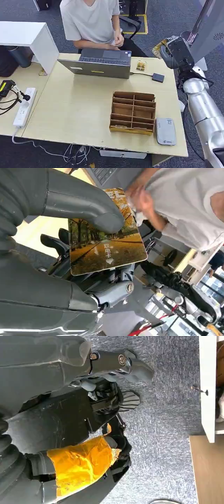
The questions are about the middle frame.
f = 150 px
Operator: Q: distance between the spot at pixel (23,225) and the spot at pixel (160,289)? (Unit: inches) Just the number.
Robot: 59.9
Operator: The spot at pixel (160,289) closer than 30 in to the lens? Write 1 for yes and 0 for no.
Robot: 0
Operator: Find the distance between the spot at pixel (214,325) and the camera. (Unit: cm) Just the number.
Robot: 141.3
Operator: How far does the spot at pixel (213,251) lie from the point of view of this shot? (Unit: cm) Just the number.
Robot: 235.0
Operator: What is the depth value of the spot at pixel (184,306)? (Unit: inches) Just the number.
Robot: 58.1
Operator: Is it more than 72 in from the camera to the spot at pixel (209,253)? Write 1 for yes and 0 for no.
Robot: 1
